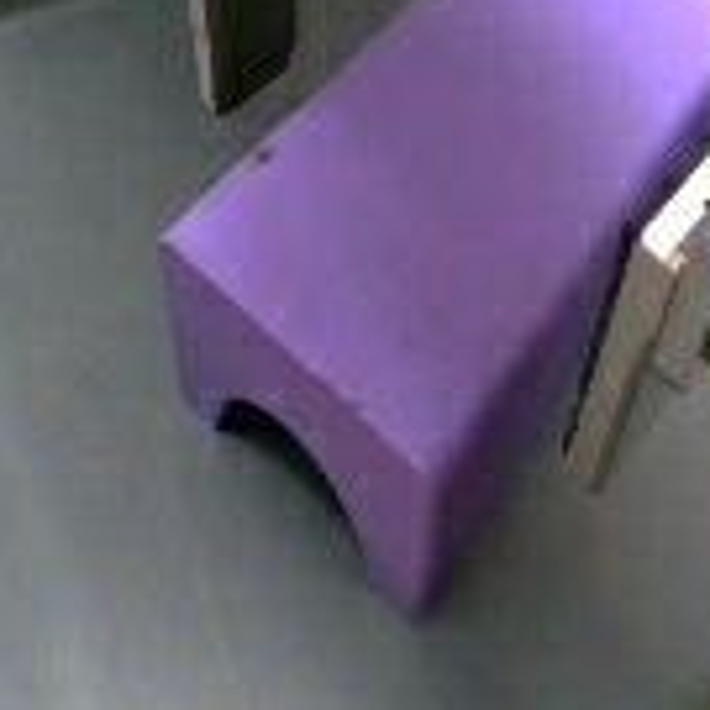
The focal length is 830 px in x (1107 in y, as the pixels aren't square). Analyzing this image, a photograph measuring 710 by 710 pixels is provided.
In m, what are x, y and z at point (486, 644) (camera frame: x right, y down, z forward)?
(0.023, 0.038, 0.144)

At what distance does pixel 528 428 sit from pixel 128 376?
0.08 metres

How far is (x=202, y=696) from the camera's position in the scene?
0.449 feet

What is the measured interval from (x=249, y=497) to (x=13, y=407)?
50 mm

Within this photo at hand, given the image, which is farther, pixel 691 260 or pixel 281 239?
pixel 281 239

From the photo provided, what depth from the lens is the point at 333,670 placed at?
0.14m

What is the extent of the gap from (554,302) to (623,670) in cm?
5.0

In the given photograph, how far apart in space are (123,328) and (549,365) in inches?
3.48

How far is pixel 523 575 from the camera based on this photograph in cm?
15.1

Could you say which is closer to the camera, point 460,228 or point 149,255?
point 460,228

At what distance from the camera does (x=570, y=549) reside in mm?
154

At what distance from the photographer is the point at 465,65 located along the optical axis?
164mm

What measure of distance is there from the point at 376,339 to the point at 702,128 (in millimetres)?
92

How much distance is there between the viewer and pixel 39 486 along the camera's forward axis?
0.15 m

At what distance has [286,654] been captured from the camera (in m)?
0.14

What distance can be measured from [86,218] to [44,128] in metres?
0.03

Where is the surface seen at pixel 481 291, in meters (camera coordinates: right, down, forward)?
(0.021, -0.008, 0.135)

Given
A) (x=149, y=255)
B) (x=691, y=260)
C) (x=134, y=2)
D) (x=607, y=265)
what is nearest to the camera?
(x=691, y=260)

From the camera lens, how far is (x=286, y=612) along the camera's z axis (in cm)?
14.5

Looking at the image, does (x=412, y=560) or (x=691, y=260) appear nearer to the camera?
(x=691, y=260)

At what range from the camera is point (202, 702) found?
0.14m

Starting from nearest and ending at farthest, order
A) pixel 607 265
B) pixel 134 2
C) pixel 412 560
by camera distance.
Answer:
pixel 412 560, pixel 607 265, pixel 134 2

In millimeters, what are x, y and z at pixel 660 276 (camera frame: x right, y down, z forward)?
(40, -8, 109)
